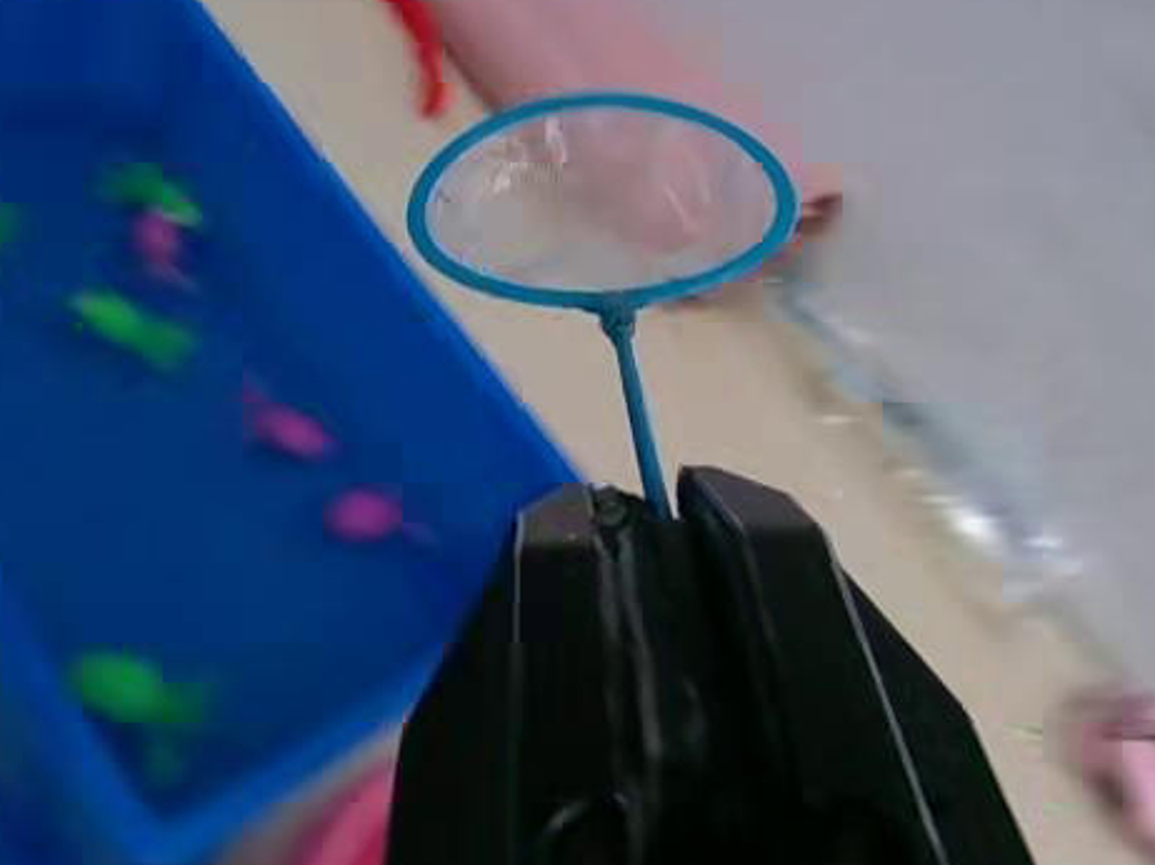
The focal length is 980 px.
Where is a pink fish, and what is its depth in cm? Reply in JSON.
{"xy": [276, 423], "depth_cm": 32.7}
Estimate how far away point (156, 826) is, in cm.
20.1
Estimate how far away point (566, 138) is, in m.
0.20
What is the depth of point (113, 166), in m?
0.35
